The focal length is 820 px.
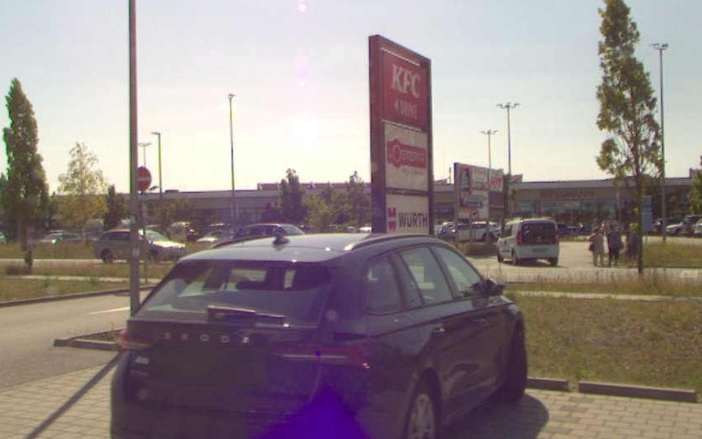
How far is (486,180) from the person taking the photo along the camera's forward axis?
47074 mm

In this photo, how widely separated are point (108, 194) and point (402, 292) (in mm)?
52996

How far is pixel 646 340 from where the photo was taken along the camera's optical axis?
13410 mm

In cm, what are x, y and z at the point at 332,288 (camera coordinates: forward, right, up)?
(435, -10, -35)

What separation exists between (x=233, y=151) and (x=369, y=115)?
4465 cm

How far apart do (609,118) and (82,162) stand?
43.1 meters

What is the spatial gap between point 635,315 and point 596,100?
718 cm

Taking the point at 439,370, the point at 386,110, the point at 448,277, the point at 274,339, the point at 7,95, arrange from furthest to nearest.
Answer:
the point at 7,95, the point at 386,110, the point at 448,277, the point at 439,370, the point at 274,339

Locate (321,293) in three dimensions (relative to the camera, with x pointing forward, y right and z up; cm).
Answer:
(433, -16, -38)

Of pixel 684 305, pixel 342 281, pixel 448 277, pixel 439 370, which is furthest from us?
pixel 684 305

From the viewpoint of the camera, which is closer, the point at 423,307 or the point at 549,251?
the point at 423,307

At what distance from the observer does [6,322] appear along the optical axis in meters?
12.9

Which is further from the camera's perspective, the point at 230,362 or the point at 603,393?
the point at 603,393

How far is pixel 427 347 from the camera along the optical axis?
4.78 m

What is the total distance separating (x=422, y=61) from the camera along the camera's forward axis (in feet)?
50.2

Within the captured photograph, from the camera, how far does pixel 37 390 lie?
25.2ft

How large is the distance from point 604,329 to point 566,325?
620 millimetres

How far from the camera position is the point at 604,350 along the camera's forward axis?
12720 millimetres

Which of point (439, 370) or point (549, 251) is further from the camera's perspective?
point (549, 251)

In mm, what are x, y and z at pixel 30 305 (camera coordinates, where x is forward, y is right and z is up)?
(15705, -6286, -1612)

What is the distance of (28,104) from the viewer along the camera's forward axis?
29.5 metres

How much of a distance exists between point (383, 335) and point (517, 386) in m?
2.99

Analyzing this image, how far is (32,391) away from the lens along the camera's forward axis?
770 cm
